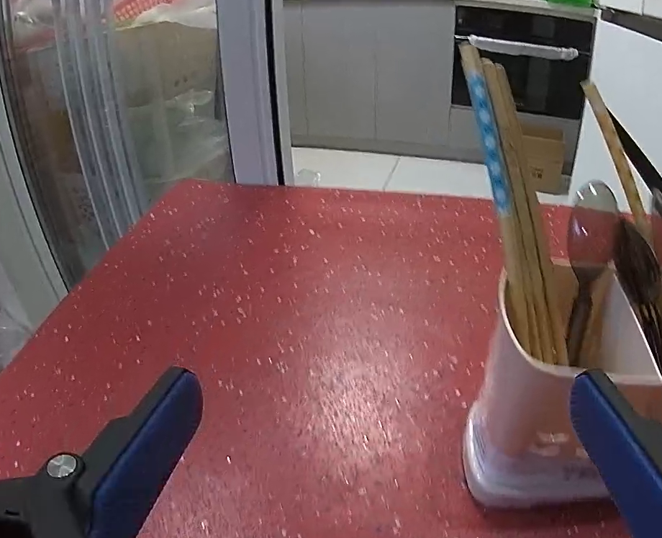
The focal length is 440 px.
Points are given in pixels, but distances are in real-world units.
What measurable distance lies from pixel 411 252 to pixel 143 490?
0.298 meters

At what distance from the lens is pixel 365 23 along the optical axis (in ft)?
5.543

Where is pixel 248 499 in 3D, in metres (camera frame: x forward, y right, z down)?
(0.183, -0.040, 0.106)

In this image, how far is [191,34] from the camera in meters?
0.465

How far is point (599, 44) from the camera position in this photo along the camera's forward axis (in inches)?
40.72

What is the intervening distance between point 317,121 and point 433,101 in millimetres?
552

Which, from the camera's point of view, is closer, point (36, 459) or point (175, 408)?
point (175, 408)

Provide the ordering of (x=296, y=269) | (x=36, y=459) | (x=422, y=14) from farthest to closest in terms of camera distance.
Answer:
(x=422, y=14) > (x=296, y=269) > (x=36, y=459)

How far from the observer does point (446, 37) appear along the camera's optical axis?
1609mm

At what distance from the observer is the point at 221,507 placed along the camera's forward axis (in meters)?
0.179

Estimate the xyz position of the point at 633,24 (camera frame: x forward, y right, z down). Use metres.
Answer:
(0.741, 0.693, -0.572)

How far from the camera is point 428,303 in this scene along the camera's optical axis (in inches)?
11.54

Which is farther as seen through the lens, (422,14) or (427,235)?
(422,14)

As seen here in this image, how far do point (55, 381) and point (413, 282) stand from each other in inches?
10.13

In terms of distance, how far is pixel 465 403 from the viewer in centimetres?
22.1

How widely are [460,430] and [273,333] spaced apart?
129mm

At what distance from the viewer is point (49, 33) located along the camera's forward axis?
0.541m

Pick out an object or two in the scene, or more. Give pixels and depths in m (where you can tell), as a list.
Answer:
- red speckled tabletop (309, 328): 0.279 m
- pale pink utensil holder (532, 428)
